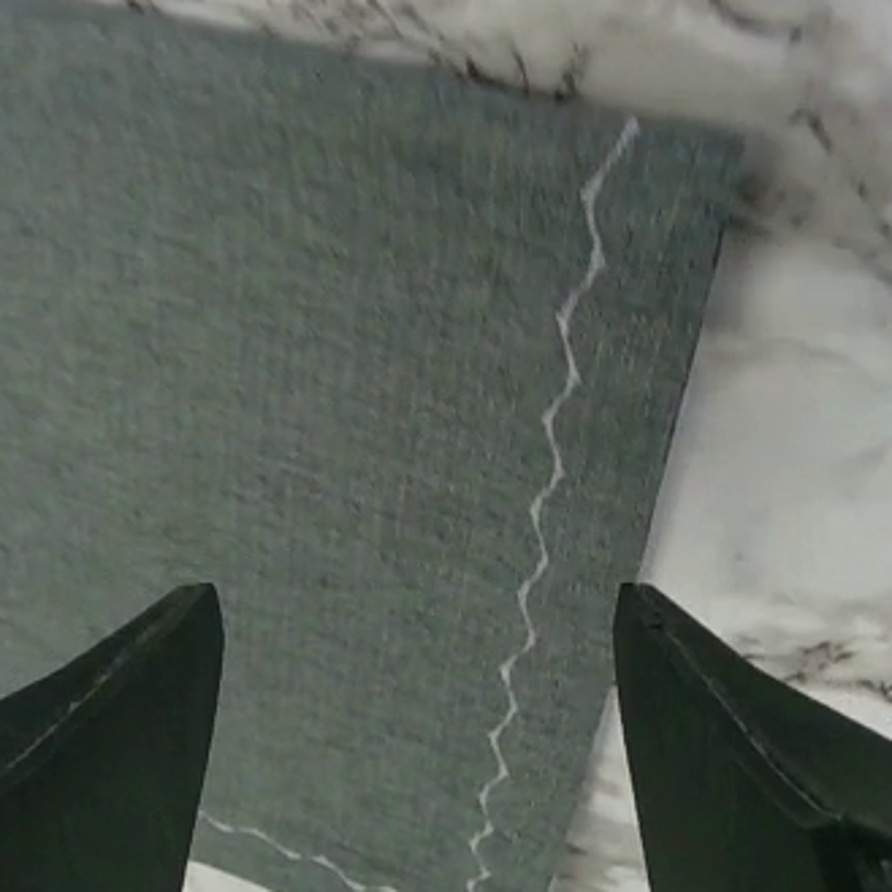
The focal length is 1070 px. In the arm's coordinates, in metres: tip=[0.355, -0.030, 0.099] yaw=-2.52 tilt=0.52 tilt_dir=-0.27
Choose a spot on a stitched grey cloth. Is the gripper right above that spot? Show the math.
Stitched grey cloth: pixel (12, 313)
Spot straight below the gripper: (553, 405)
Offset right in the image ~ -0.131 m
Offset up in the image ~ 0.006 m
Image right, in the arm's axes = (cos(yaw), sin(yaw)) = (cos(-2.52), sin(-2.52)) = (-0.813, -0.582)
Image up, in the arm's axes = (-sin(yaw), cos(yaw)) = (0.582, -0.813)
Move = offset right * image right + offset up * image up = -0.131 * (-0.813, -0.582) + 0.006 * (0.582, -0.813) = (0.110, 0.071) m
Target = tip + move = (0.355, -0.030) + (0.110, 0.071) = (0.465, 0.041) m
Length of the move = sqrt(0.110**2 + 0.071**2) = 0.131 m
Lined up (within 0.02 m)? 0.131 >= 0.02, so no
